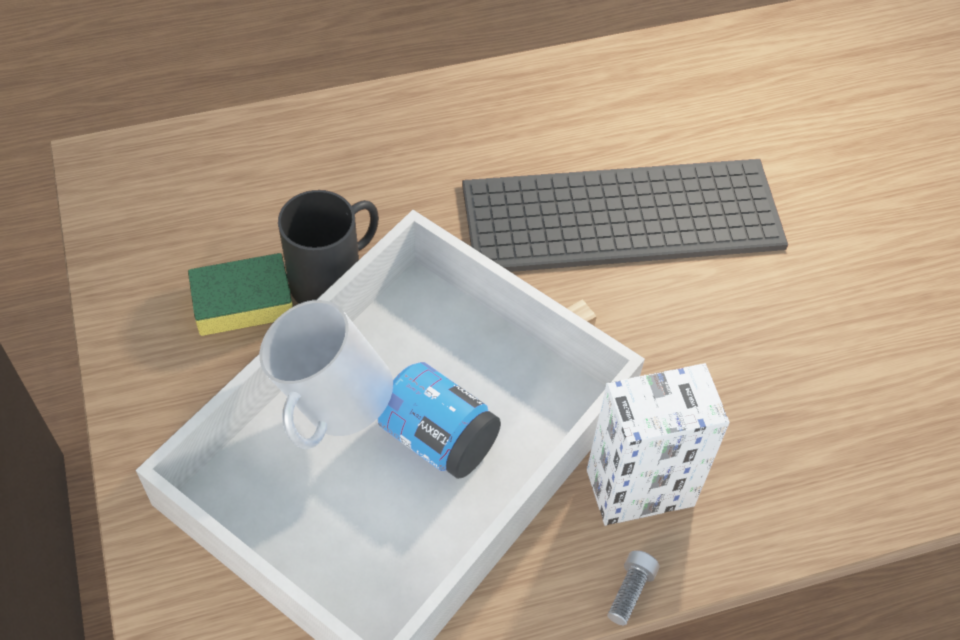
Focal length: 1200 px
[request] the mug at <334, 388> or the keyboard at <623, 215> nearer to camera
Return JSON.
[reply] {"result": "mug"}
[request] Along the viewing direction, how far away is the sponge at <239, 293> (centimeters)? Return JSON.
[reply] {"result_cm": 127}
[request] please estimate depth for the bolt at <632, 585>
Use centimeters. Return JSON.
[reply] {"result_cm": 111}
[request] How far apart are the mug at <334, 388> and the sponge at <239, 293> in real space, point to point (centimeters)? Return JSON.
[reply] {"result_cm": 23}
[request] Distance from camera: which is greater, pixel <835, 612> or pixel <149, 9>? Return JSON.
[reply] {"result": "pixel <149, 9>"}
